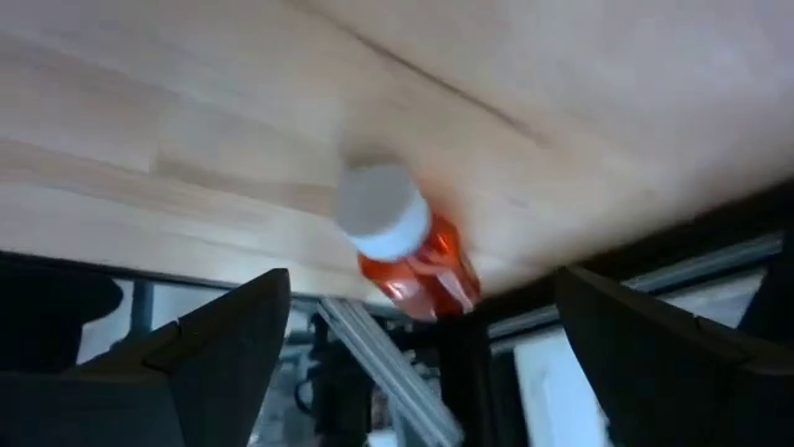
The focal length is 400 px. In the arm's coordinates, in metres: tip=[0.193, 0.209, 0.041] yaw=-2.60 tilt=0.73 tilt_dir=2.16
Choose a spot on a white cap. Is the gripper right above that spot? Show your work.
White cap: pixel (385, 219)
Where the gripper would land: (421, 135)
Offset right in the image ≈ -0.013 m
Offset up in the image ≈ -0.012 m
Image right, in the arm's axes = (cos(yaw), sin(yaw)) = (cos(-2.60), sin(-2.60)) = (-0.857, -0.516)
Image up, in the arm's axes = (-sin(yaw), cos(yaw)) = (0.516, -0.857)
Move = offset right · image right + offset up · image up = -0.013 · (-0.857, -0.516) + (-0.012) · (0.516, -0.857) = (0.005, 0.017) m
Goal = tip + move = (0.193, 0.209) + (0.005, 0.017) = (0.198, 0.226) m
Length of the move = √(0.005² + 0.017²) = 0.018 m
Lined up (within 0.02 m)? 0.018 < 0.02, so yes
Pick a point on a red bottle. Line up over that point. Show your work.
Red bottle: pixel (414, 265)
Where the gripper would land: (421, 135)
Offset right in the image ≈ -0.002 m
Offset up in the image ≈ -0.042 m
Image right, in the arm's axes = (cos(yaw), sin(yaw)) = (cos(-2.60), sin(-2.60)) = (-0.857, -0.516)
Image up, in the arm's axes = (-sin(yaw), cos(yaw)) = (0.516, -0.857)
Move = offset right · image right + offset up · image up = -0.002 · (-0.857, -0.516) + (-0.042) · (0.516, -0.857) = (-0.020, 0.037) m
Goal = tip + move = (0.193, 0.209) + (-0.020, 0.037) = (0.173, 0.246) m
Length of the move = √((-0.020)² + 0.037²) = 0.042 m
Lined up already (within 0.02 m)? 0.042 ≥ 0.02, so no
